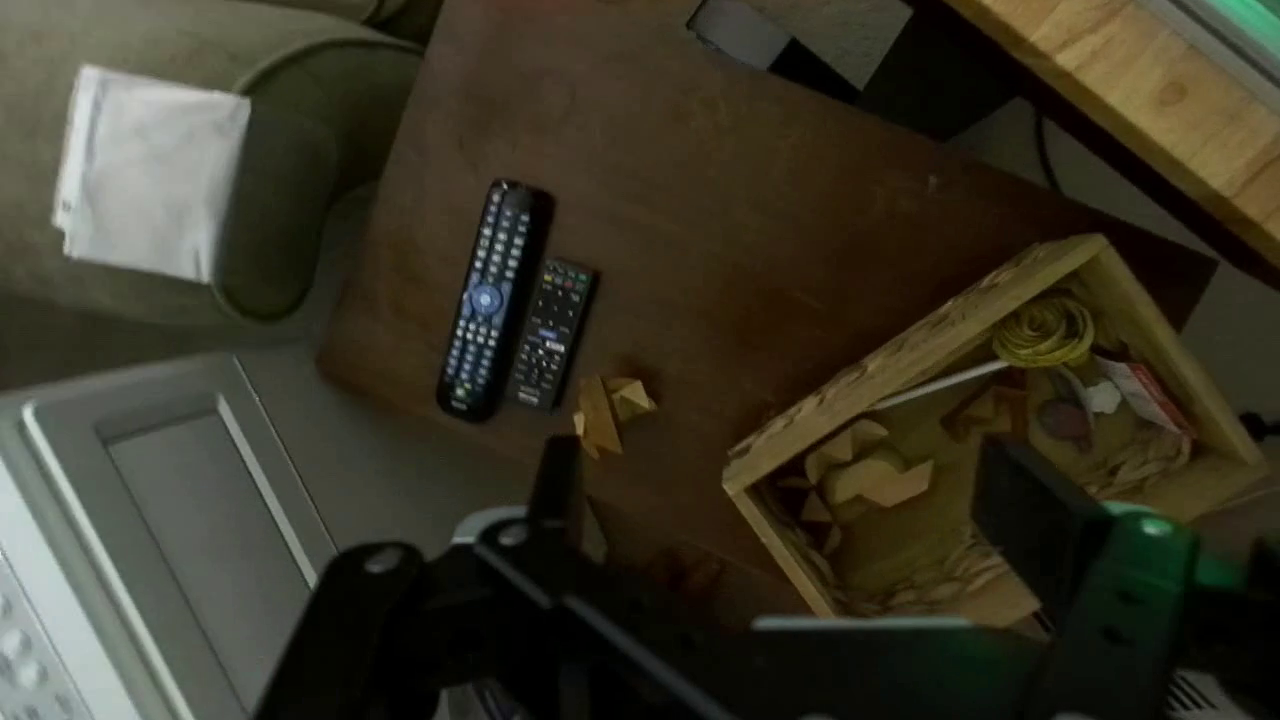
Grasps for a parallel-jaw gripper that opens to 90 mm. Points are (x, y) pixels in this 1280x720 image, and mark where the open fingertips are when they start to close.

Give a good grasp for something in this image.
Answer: [[575, 376], [642, 436]]

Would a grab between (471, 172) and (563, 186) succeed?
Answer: No

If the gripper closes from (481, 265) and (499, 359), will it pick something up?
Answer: No

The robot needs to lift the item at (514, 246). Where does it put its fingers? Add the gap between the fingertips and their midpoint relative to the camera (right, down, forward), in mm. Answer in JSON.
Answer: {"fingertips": [[451, 295], [532, 320]], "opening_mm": 77, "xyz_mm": [-137, -51, 655]}

